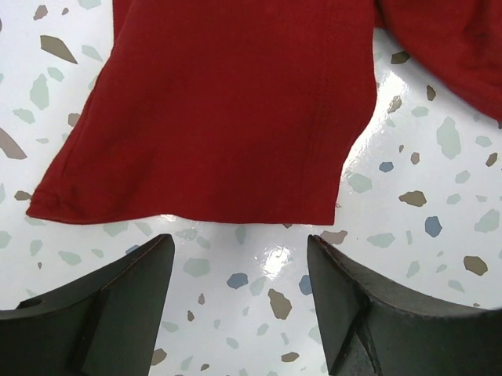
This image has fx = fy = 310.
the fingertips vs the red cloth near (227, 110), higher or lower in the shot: lower
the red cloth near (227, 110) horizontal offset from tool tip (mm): left 8
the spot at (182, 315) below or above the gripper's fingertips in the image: below
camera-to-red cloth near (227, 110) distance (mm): 185
